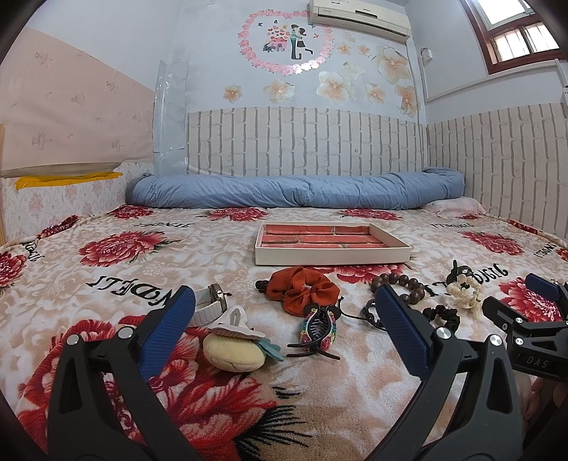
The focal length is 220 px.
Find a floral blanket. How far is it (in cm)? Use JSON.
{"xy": [283, 412], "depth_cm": 12.1}
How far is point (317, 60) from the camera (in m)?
1.251
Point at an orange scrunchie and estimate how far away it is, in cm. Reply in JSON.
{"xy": [287, 285], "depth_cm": 28.2}
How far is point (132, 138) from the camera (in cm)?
100.4
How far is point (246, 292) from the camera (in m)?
0.319
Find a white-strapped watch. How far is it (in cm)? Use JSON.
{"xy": [204, 298], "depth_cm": 28.2}
